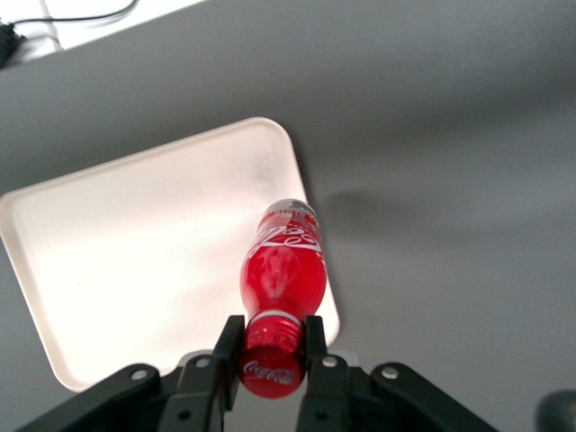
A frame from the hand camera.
Of the surface at (297,63) and the surface at (253,398), the one farther from the camera is the surface at (253,398).
The camera is separated from the surface at (434,165) by 14.3 inches.
From the lens, the surface at (191,69) is about 14.7 inches away.
Seen from the camera, of the surface at (386,159) and the surface at (112,351) the further one is the surface at (112,351).
